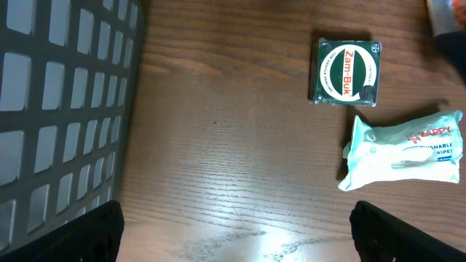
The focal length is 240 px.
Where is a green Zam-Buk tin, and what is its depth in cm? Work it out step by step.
Pixel: (345, 65)
Edge pixels: (310, 70), (379, 74)
Apparent size = sqrt((379 - 310)^2 + (74 - 70)^2) = 69 px
Actual size: about 6.6 cm
Depth = focal length * actual size / apparent size = 240 * 6.6 / 69 = 23.0 cm
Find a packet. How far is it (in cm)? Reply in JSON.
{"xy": [411, 150], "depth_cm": 22.5}
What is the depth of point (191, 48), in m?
0.264
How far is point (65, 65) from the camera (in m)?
0.146
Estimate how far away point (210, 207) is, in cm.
28.1
